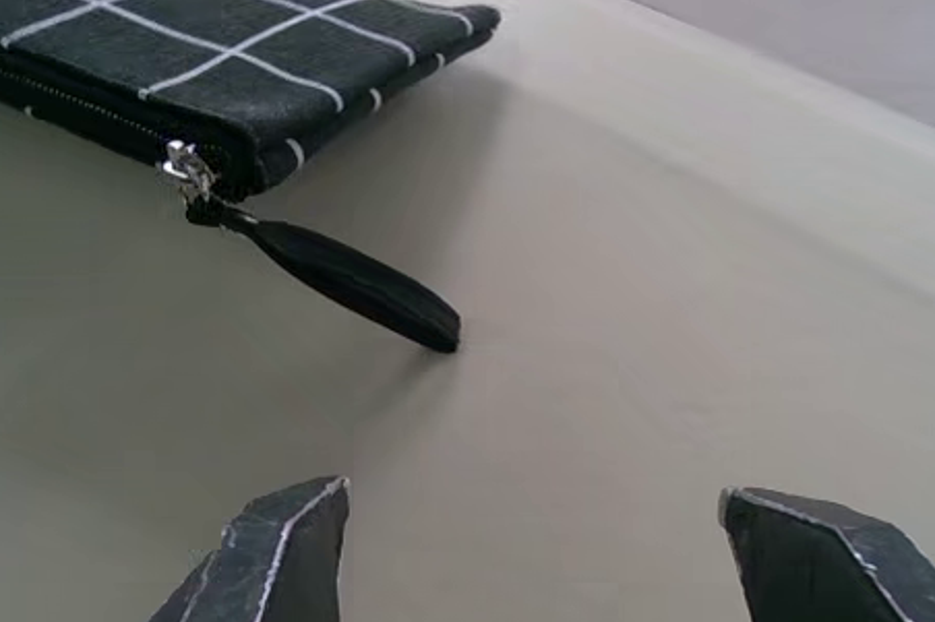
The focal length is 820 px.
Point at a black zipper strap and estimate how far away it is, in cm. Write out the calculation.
Pixel: (336, 271)
Opposite edges: (316, 288), (340, 242)
Size in pixels = √((340 − 316)² + (288 − 242)²) = 52 px
Actual size ≈ 1.1 cm
Depth = focal length × actual size / size in pixels = 820 × 1.1 / 52 = 17.3 cm
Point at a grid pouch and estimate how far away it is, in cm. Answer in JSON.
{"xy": [218, 77], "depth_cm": 17.4}
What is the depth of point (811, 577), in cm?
7.8
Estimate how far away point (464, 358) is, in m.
0.177
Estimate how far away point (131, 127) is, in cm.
16.7
